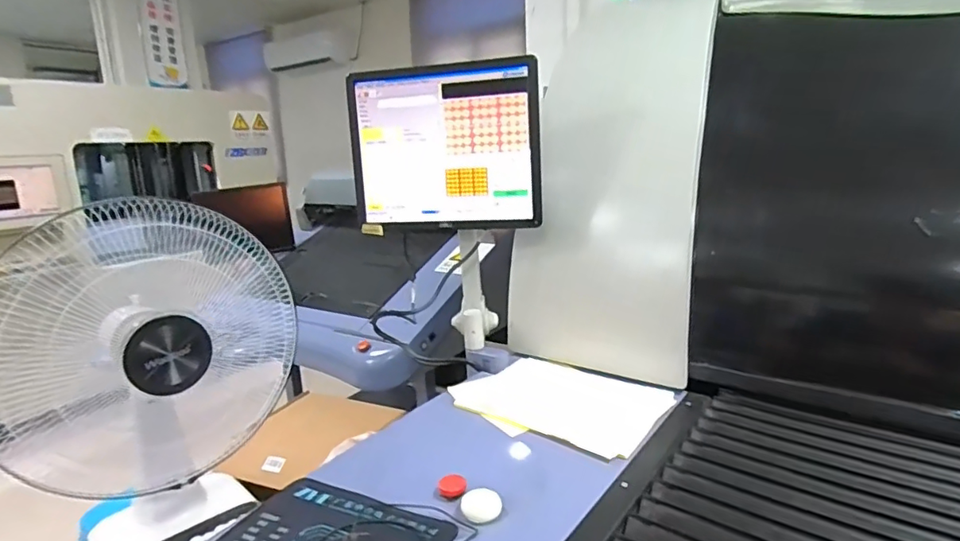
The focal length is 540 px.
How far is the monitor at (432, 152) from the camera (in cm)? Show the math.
Edges: (350, 139), (540, 139)
Real size ≈ 36.6 cm
Size in pixels = 540 - 350 = 190 px
Distance from the camera = focal length * real size / size in pixels = 540 * 36.6 / 190 = 104.0 cm
